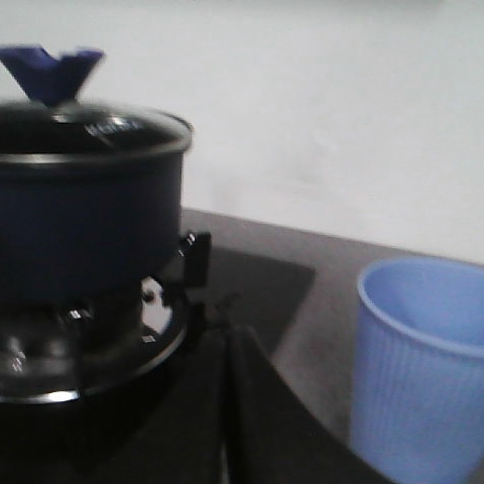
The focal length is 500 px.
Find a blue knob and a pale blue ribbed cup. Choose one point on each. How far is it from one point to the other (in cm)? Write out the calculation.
Blue knob: pixel (49, 69), depth ≈ 28.1 cm
Pale blue ribbed cup: pixel (445, 364), depth ≈ 19.6 cm
Gap across the image ≈ 23.4 cm
Depth gap = 28.1 - 19.6 = 8.5 cm
Total distance = √(gap across the image² + depth gap²) = √(23.4² + 8.5²) = 24.9 cm
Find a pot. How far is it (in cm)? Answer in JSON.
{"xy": [47, 223], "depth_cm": 25.0}
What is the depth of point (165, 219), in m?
0.301
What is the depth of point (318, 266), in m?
0.470
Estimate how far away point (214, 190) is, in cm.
57.2
